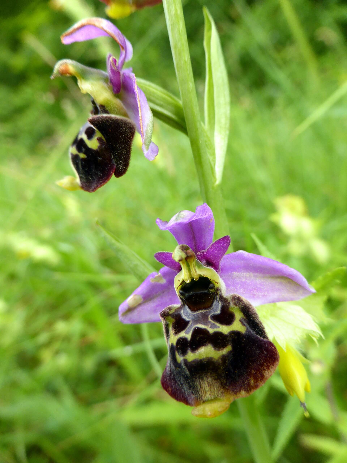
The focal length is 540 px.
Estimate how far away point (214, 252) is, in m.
0.07
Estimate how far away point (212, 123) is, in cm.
7.9
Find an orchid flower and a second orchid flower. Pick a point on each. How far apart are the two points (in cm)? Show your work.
Orchid flower: at (212, 313), depth ≈ 7.1 cm
Second orchid flower: at (106, 110), depth ≈ 7.5 cm
Gap across the image ≈ 3.1 cm
Depth gap = 7.5 − 7.1 = 0.4 cm
Total distance = √(gap across the image² + depth gap²) = √(3.1² + 0.4²) = 3.1 cm
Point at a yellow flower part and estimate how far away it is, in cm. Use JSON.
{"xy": [293, 373], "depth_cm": 6.8}
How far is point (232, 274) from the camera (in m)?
0.07
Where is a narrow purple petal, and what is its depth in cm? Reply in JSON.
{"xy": [262, 278], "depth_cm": 7.0}
